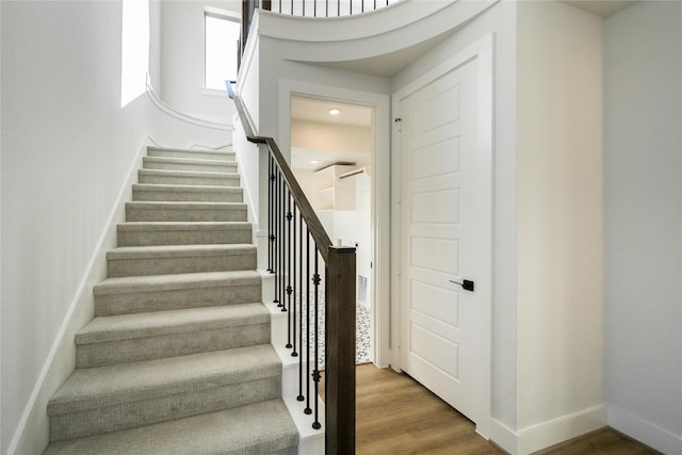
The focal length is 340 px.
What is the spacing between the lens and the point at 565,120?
198cm

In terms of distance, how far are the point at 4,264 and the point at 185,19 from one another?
5.24 metres

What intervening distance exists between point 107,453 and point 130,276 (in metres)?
1.11

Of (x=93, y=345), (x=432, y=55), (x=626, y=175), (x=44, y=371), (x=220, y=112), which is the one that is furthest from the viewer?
(x=220, y=112)

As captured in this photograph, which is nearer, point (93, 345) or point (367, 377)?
point (93, 345)

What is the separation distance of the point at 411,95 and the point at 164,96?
3.94m

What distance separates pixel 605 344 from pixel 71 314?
299cm

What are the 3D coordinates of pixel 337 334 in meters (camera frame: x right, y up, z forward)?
(-0.01, -0.39, 1.23)

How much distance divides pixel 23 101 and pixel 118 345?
3.80 feet

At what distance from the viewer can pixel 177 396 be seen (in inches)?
61.9

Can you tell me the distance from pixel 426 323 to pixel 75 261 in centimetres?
224

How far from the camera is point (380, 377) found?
2.79 m

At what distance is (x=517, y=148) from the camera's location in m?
1.85

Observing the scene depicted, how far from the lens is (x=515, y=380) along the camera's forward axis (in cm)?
186

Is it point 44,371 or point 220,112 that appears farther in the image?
point 220,112

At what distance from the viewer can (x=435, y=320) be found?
250 cm

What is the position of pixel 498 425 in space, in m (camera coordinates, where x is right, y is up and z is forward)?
(0.90, -1.13, 1.94)

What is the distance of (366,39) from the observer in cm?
261

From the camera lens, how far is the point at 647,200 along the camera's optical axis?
6.35 ft

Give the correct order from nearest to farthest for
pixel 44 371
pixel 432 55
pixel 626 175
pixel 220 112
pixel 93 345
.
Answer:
pixel 44 371, pixel 93 345, pixel 626 175, pixel 432 55, pixel 220 112

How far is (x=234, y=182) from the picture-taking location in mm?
3316

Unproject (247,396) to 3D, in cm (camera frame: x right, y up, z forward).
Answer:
(-46, -84, 169)
